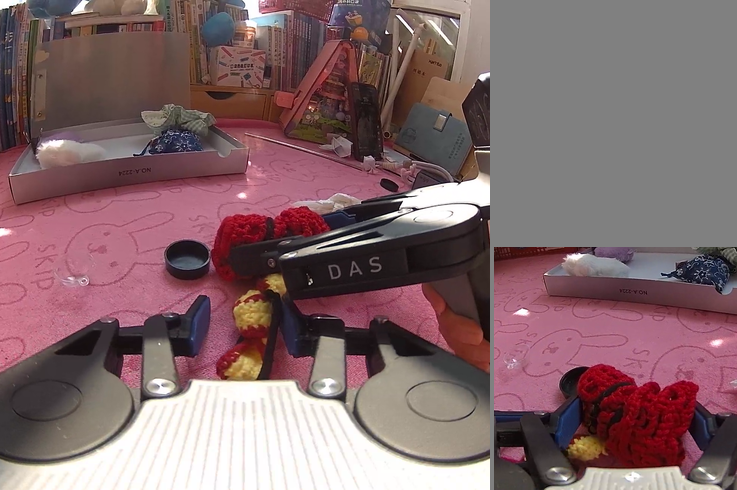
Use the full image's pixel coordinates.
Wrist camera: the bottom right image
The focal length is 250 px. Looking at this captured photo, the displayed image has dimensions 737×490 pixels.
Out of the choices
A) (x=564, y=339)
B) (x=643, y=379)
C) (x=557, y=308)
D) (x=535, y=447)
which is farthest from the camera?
(x=557, y=308)

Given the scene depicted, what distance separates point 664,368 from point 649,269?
237mm

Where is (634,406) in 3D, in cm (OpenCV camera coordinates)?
(0.9, 1.8, 12.0)

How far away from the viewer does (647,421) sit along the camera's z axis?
11.9 centimetres

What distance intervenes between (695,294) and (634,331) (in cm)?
8.2

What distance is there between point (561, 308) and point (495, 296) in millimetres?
184

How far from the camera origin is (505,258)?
0.682 m

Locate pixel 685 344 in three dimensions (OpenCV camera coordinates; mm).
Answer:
(67, -22, 234)

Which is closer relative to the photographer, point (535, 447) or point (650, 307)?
point (535, 447)

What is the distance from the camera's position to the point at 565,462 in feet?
0.217

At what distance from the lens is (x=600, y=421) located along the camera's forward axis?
0.128 meters

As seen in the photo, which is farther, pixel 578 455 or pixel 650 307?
pixel 650 307

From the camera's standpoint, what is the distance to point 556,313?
32.4 centimetres

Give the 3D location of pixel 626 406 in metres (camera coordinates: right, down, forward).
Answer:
(0.005, 0.019, 0.123)

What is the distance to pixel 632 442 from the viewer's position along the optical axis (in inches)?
4.66

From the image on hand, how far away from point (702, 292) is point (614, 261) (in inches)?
5.45

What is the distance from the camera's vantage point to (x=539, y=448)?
0.241 feet

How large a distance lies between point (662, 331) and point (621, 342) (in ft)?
0.146

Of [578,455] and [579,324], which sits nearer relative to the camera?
[578,455]

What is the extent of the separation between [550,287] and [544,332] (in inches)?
4.09

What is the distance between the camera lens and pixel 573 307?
0.327 m

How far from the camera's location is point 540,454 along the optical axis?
70 millimetres

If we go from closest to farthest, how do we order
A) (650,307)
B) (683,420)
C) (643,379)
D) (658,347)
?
(683,420) < (643,379) < (658,347) < (650,307)
